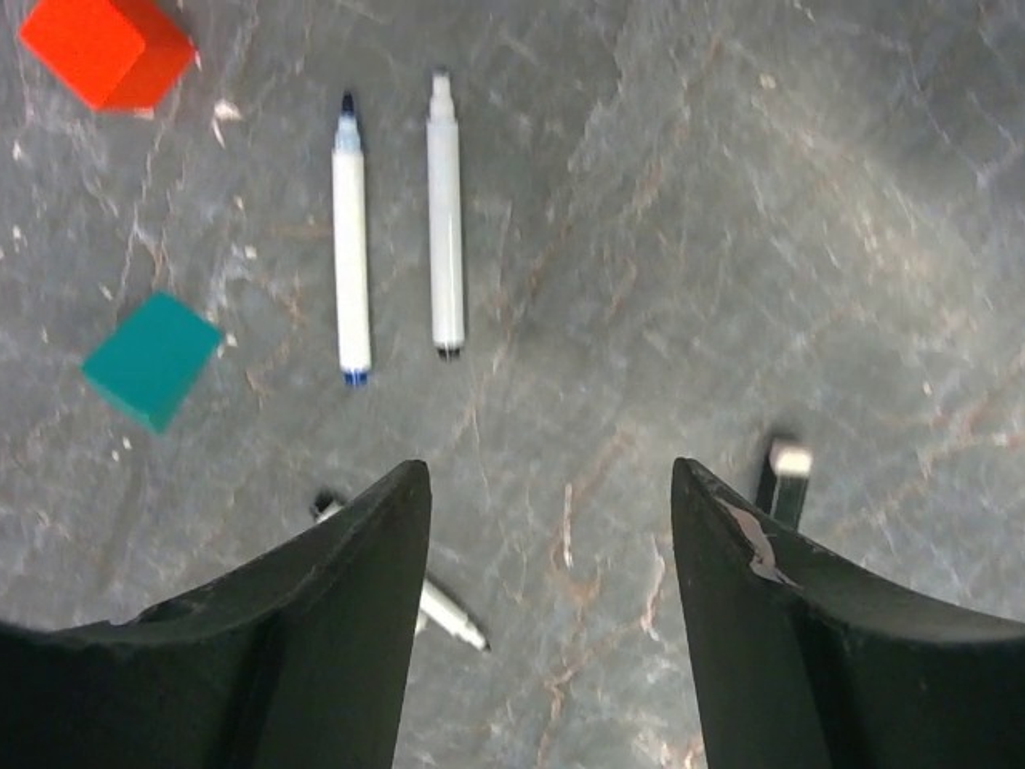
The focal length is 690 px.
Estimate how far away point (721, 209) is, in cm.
20.5
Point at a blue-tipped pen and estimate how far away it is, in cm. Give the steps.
Pixel: (351, 241)
Edges: (345, 109), (355, 383)
Apparent span = √((355 − 345)² + (383 − 109)²) = 274 px
True span ≈ 8.2 cm
Distance from the camera = focal length × true span / apparent span = 690 × 8.2 / 274 = 20.6 cm
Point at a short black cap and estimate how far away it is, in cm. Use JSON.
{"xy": [785, 478], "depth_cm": 22.2}
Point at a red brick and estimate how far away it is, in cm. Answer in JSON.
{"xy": [108, 48], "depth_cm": 17.7}
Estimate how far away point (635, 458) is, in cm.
23.6
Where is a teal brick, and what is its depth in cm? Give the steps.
Pixel: (152, 359)
Edges: (116, 407), (184, 305)
Apparent span = √((184 − 116)² + (407 − 305)²) = 123 px
True span ≈ 3.8 cm
Distance from the camera = focal length × true span / apparent span = 690 × 3.8 / 123 = 21.3 cm
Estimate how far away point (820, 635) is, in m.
0.065
